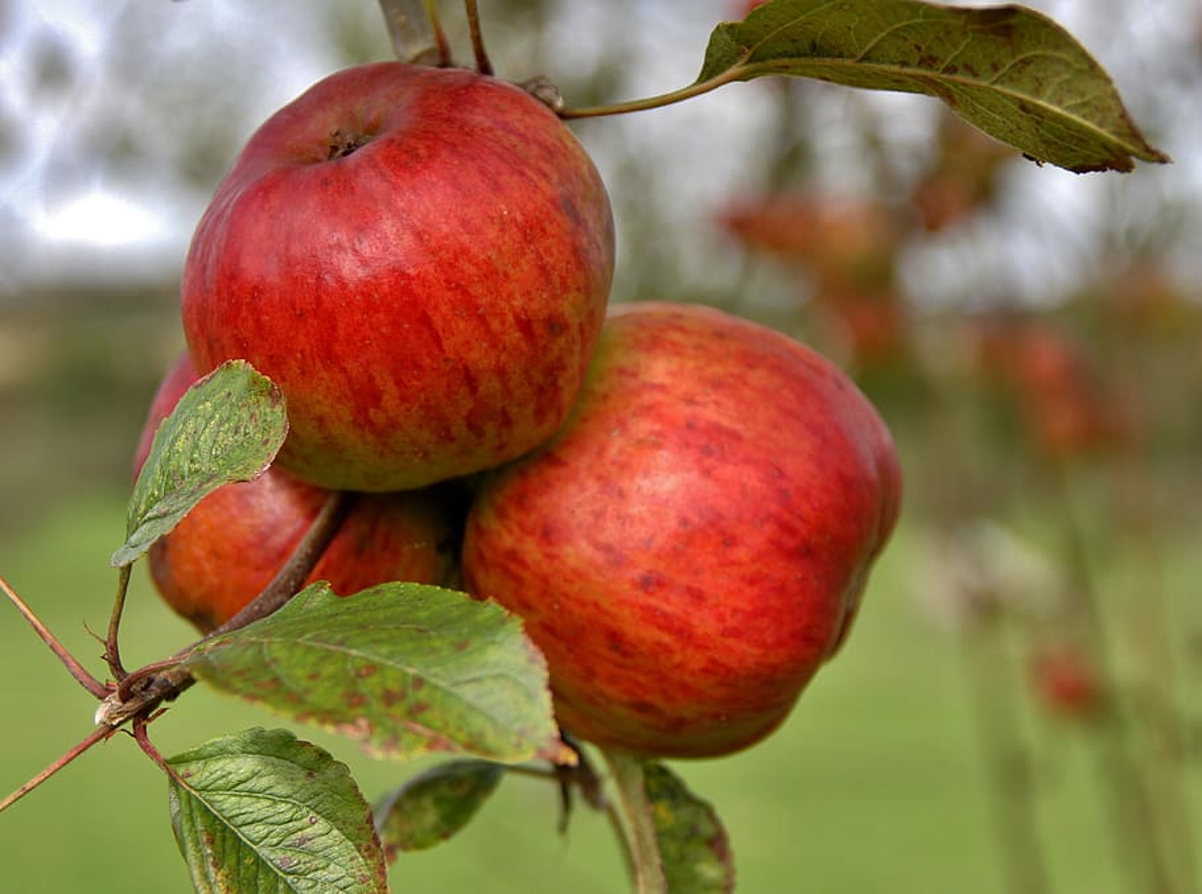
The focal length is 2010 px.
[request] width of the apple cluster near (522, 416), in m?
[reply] 0.134 metres.
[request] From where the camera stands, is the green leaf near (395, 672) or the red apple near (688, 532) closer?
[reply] The green leaf.
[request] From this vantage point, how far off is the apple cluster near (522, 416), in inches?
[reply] 13.4 inches.
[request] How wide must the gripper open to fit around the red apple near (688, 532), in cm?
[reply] 7.9 centimetres.
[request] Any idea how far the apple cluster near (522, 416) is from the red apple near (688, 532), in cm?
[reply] 3.6 centimetres.
